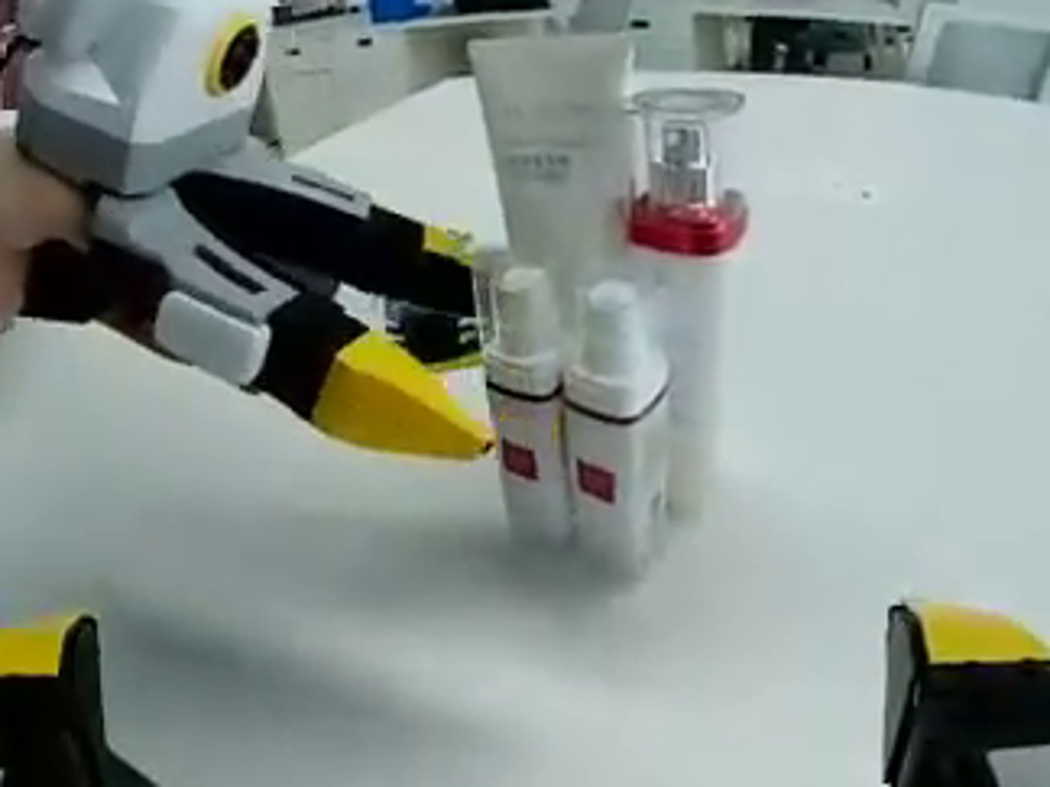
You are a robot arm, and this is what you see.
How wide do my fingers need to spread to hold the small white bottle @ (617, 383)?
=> 33 mm
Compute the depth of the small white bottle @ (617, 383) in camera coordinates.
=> 205 mm
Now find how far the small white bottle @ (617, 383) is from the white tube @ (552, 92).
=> 104 mm
